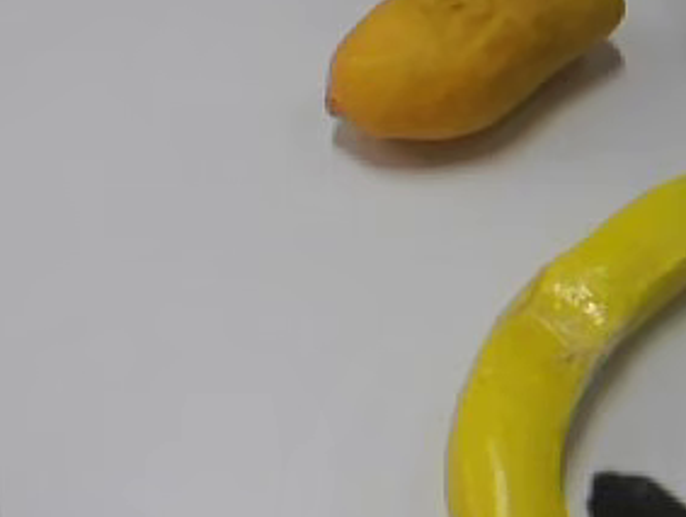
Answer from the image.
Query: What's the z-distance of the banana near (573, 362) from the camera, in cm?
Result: 34.9 centimetres or so.
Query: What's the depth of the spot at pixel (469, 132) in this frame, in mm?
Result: 434 millimetres or so.
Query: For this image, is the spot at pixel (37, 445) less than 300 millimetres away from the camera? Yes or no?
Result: No.
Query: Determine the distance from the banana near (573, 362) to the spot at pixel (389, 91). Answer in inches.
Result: Around 4.7 inches, point to point.
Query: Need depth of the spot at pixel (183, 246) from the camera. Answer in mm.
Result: Somewhere near 427 millimetres.
